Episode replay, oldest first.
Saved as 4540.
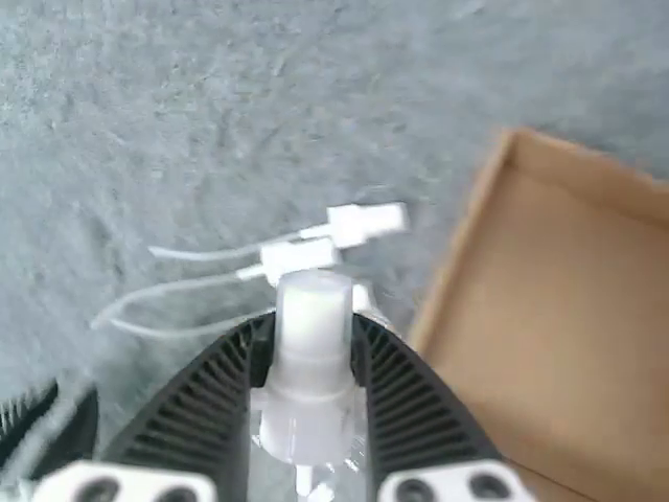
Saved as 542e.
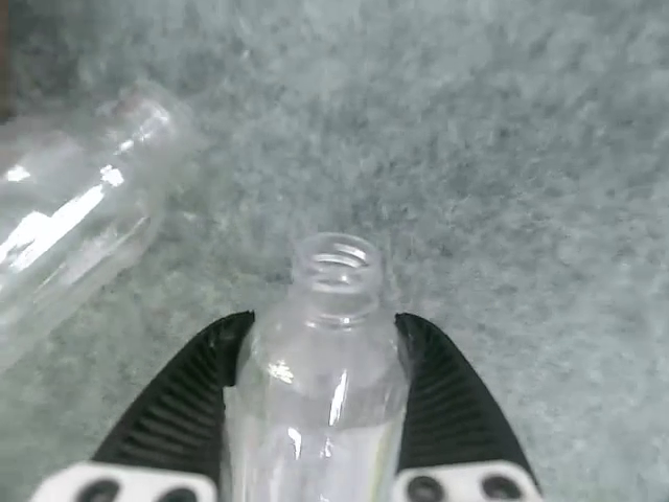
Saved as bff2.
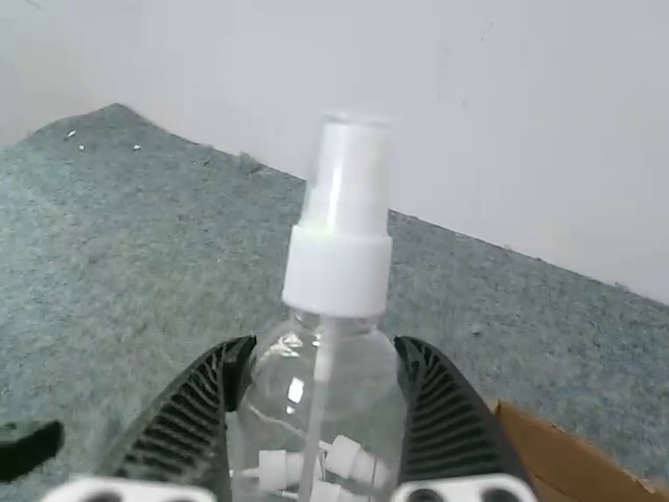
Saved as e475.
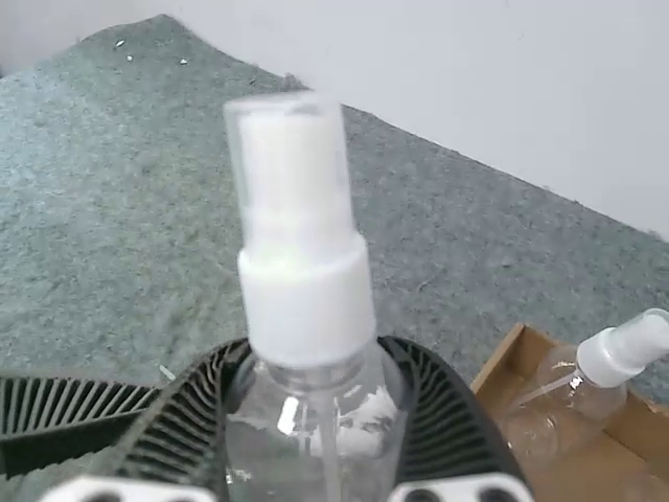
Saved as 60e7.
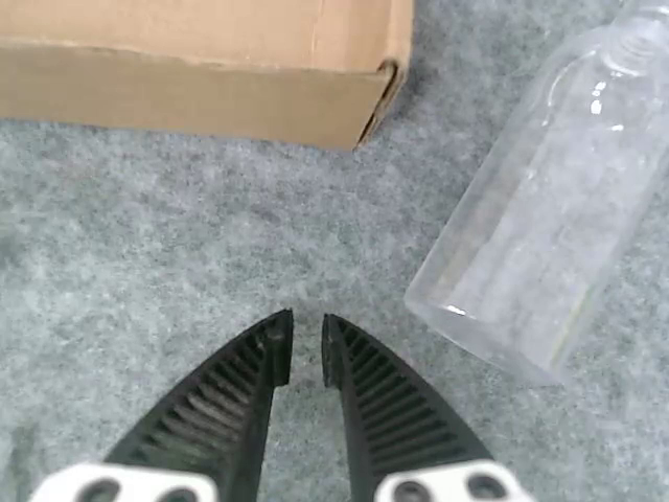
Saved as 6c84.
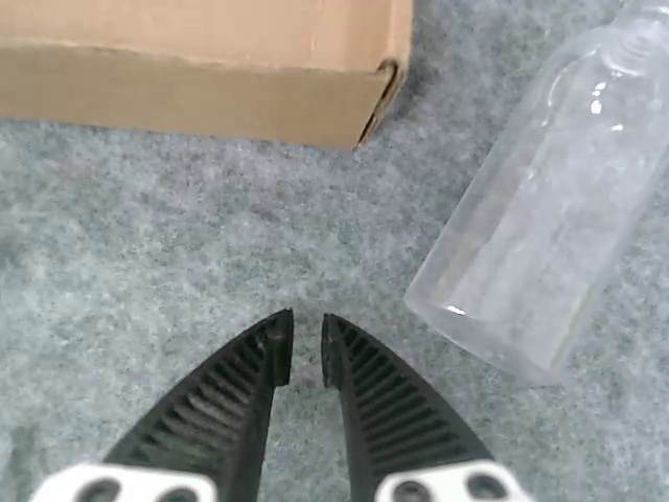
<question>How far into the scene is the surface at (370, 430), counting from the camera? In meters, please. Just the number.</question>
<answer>0.09</answer>
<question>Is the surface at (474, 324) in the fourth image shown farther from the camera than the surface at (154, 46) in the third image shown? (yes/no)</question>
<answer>no</answer>
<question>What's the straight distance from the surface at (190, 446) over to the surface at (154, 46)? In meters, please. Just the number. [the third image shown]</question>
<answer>0.72</answer>
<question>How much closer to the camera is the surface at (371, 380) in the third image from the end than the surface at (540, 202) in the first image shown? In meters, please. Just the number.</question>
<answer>0.20</answer>
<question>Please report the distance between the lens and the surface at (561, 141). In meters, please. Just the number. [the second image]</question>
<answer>0.14</answer>
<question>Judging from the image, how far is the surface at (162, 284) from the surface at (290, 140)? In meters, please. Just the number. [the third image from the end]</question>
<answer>0.39</answer>
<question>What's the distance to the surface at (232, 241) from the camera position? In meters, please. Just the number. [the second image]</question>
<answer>0.15</answer>
